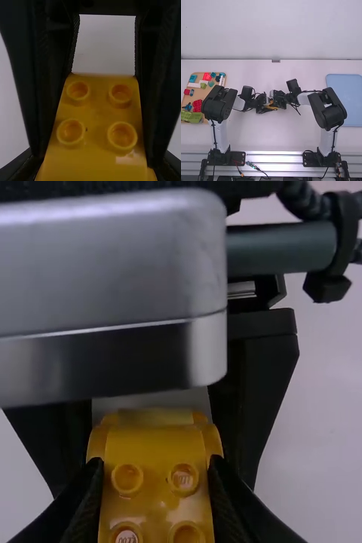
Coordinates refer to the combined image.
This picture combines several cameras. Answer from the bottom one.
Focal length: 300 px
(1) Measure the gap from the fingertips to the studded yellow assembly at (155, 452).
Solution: about 0.3 inches
